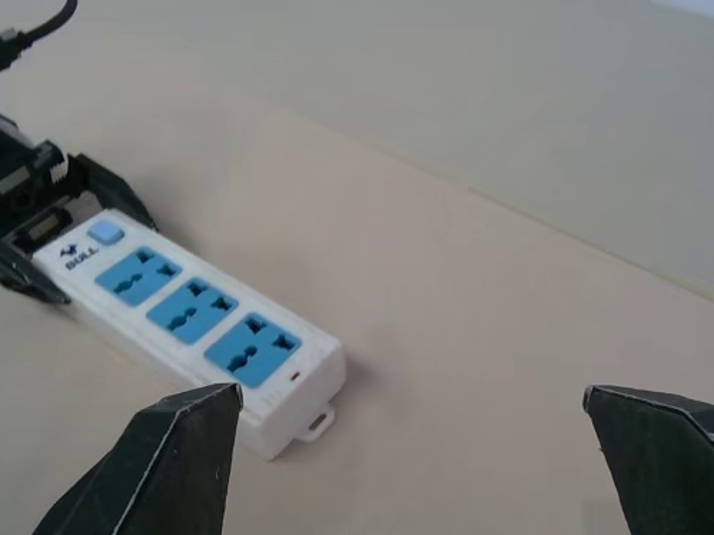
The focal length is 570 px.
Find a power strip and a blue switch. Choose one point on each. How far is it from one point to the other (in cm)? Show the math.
Power strip: pixel (155, 299), depth ~ 26.7 cm
Blue switch: pixel (105, 232), depth ~ 29.3 cm
Difference across the image ~ 5.2 cm
Depth difference = 29.3 - 26.7 = 2.6 cm
Distance = sqrt(difference across the image**2 + depth difference**2) = sqrt(5.2**2 + 2.6**2) = 5.8 cm
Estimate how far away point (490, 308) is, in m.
0.31
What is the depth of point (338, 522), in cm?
23.3
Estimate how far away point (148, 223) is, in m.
0.32
